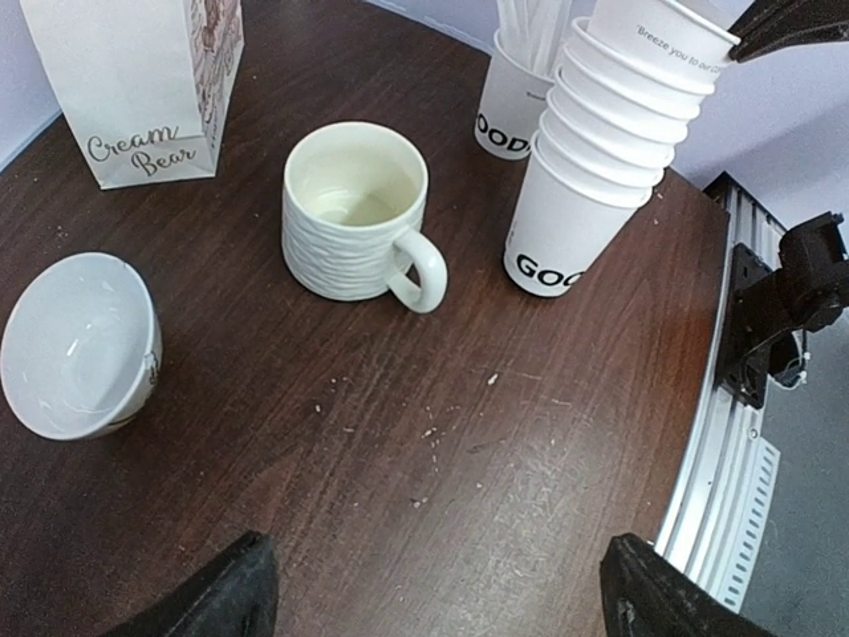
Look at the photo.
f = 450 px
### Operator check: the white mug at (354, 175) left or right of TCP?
left

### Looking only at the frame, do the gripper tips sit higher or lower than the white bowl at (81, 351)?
lower

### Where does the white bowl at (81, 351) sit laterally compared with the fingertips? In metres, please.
0.249 m to the left

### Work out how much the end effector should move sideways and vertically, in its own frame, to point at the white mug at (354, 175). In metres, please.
0.066 m to the left; 0.062 m up

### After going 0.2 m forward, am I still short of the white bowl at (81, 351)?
no

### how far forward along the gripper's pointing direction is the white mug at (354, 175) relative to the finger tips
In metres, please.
about 0.277 m

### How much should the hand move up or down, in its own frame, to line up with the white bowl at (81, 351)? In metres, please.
0.026 m down

